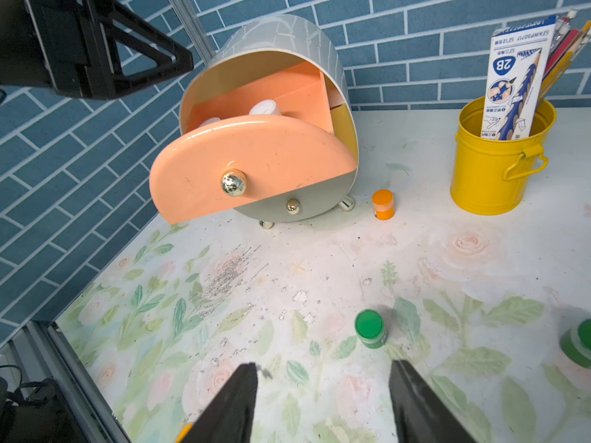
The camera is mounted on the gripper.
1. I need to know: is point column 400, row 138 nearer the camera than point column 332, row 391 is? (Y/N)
N.
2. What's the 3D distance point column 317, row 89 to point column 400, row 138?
It's about 26.8cm.
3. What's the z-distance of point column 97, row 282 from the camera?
I'd say 58.4cm.
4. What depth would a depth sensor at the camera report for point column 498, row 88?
25.6cm, roughly.
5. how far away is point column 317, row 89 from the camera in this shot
31.4cm.
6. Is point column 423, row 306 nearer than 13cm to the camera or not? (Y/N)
N.
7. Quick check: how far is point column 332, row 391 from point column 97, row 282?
The distance is about 56.9cm.
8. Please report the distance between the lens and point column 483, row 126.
Depth: 28.5cm.
